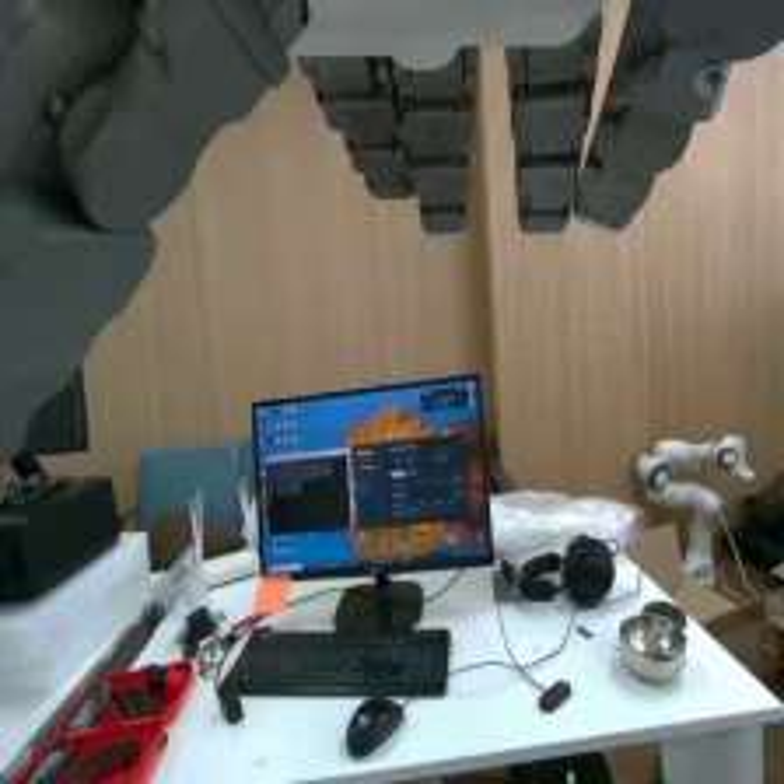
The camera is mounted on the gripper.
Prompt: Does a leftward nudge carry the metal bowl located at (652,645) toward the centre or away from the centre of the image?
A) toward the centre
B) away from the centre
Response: A) toward the centre

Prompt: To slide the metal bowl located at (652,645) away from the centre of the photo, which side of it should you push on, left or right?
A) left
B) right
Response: A) left

